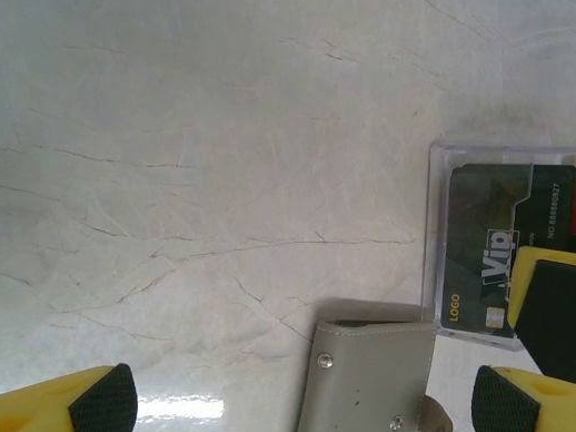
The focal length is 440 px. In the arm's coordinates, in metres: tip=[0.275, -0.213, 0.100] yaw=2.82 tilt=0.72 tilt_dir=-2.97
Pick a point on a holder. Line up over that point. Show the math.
Holder: pixel (363, 413)
Going straight down, the gripper lands at: (163, 298)
Error right in the picture ≈ 0.086 m
Error up in the picture ≈ -0.069 m
Picture right, in the arm's axes = (cos(yaw), sin(yaw)) = (cos(2.82), sin(2.82)) = (-0.949, 0.316)
Picture up, in the arm's axes = (-sin(yaw), cos(yaw)) = (-0.316, -0.949)
Move = error right × picture right + error up × picture up = 0.086 × (-0.949, 0.316) + (-0.069) × (-0.316, -0.949) = (-0.060, 0.093) m
Goal = tip + move = (0.275, -0.213) + (-0.060, 0.093) = (0.215, -0.120) m
Distance to move = √((-0.060)² + 0.093²) = 0.111 m
Lined up to begin with (within 0.02 m)? 0.111 ≥ 0.02, so no
